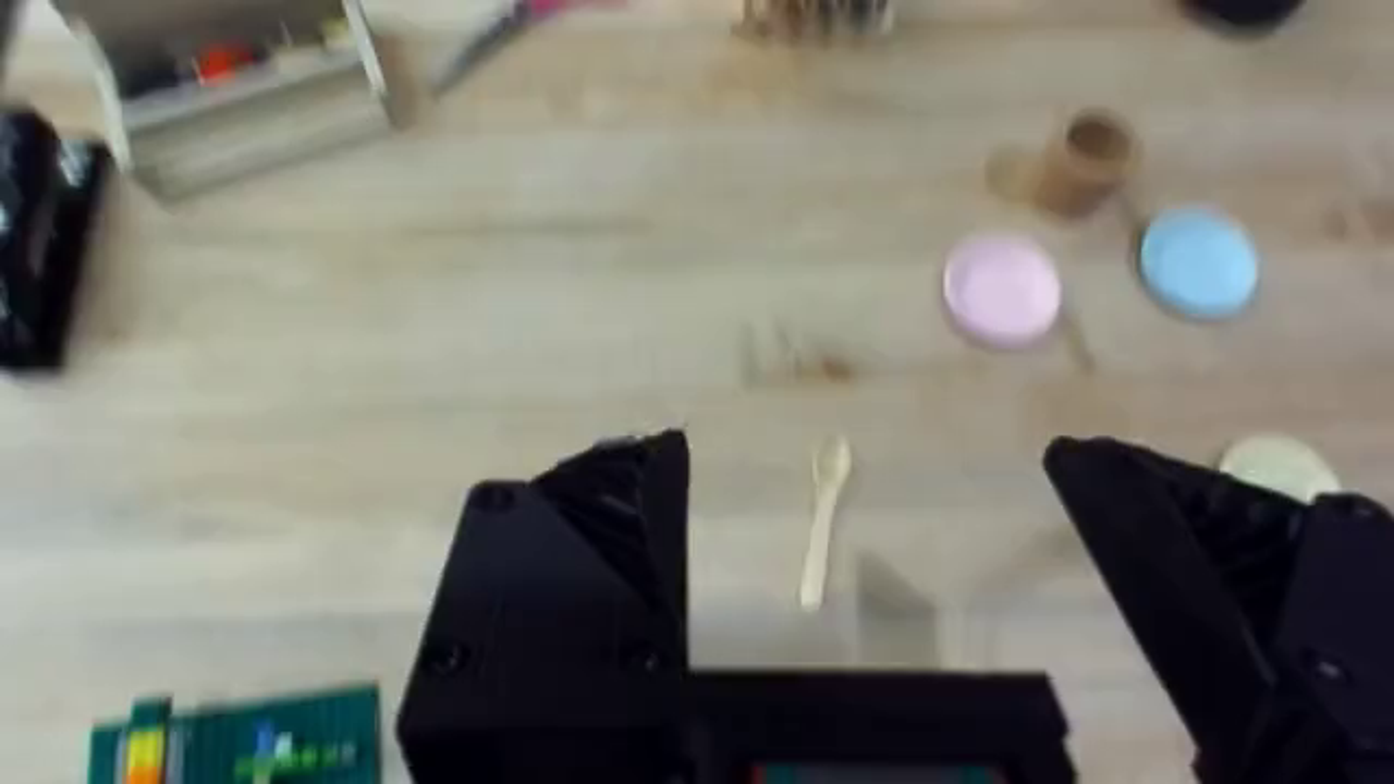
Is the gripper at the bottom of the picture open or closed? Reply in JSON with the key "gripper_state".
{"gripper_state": "open"}
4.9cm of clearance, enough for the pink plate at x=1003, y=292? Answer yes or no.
no
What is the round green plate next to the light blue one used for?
The round plate next to the light blue one is pink, not green, and nothing in the photo shows it being used.
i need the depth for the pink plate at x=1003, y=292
About 54.6cm from the camera.
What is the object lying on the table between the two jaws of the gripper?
It is a small, light-coloured spoon.
